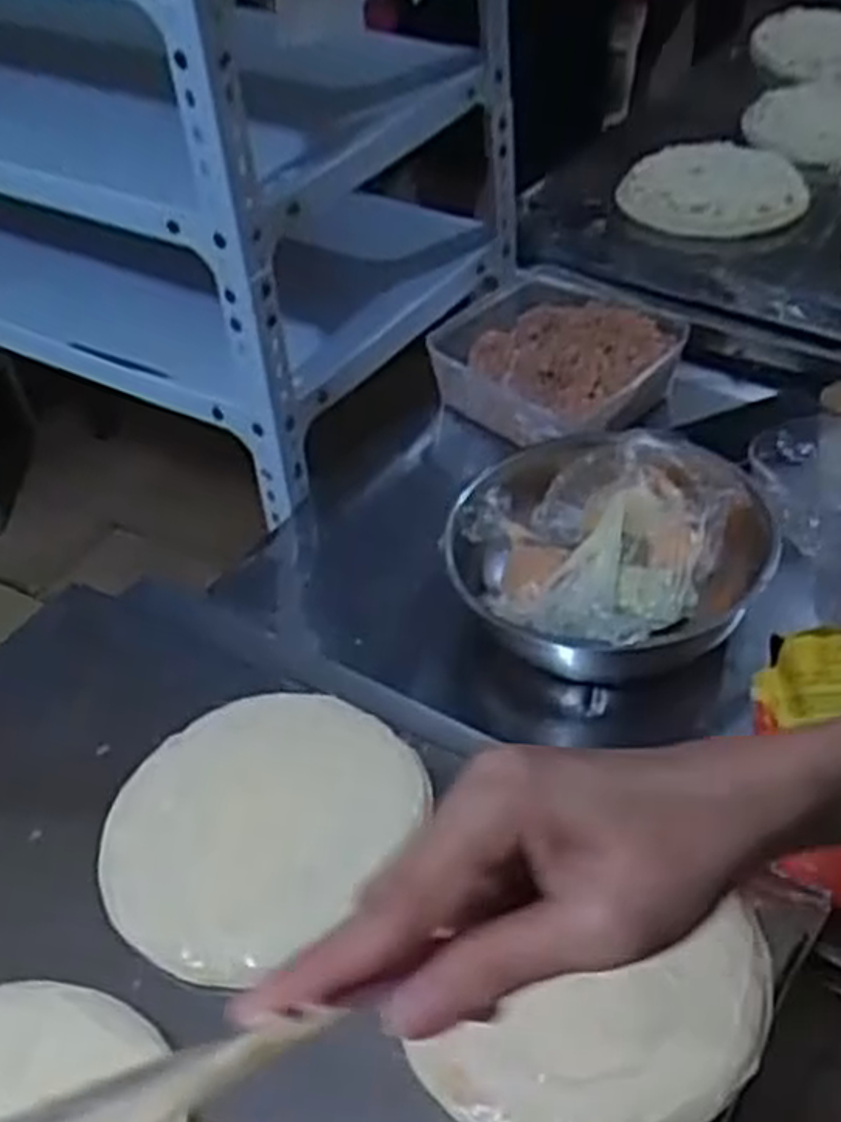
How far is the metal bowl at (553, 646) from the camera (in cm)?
93.4
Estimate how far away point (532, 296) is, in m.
1.114
